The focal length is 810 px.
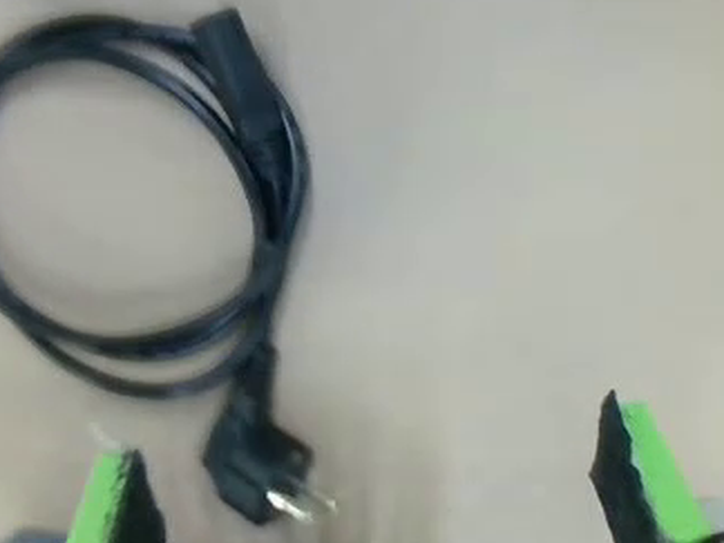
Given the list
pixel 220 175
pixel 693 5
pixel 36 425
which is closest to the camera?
pixel 693 5

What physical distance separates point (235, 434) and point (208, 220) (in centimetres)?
8.3

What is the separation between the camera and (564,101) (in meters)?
0.280

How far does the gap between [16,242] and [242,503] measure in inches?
5.76

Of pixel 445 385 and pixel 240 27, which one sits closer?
pixel 240 27

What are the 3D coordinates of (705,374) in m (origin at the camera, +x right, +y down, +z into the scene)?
(0.131, 0.040, 0.290)

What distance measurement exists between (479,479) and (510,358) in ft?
0.172

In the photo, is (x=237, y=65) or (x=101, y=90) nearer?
(x=237, y=65)

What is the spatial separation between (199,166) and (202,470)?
0.128m

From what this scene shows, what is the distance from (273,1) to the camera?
29.0cm

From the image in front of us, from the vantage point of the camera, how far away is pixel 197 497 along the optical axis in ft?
1.109

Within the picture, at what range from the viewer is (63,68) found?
30.9 cm

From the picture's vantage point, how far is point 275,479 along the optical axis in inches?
11.70

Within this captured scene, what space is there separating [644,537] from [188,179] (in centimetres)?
23.8

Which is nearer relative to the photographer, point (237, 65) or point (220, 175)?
point (237, 65)

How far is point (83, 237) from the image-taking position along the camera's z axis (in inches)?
12.68

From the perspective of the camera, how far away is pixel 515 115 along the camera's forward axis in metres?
0.284

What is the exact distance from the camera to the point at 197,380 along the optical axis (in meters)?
0.304

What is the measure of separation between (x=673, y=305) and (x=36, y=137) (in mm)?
262

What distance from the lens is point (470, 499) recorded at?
317 mm

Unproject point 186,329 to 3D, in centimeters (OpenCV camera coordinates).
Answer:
(-6.7, 2.2, 30.3)

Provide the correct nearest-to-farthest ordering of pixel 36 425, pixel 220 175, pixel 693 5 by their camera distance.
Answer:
pixel 693 5 < pixel 220 175 < pixel 36 425

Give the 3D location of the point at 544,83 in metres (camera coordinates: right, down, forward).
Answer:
(0.065, -0.067, 0.280)
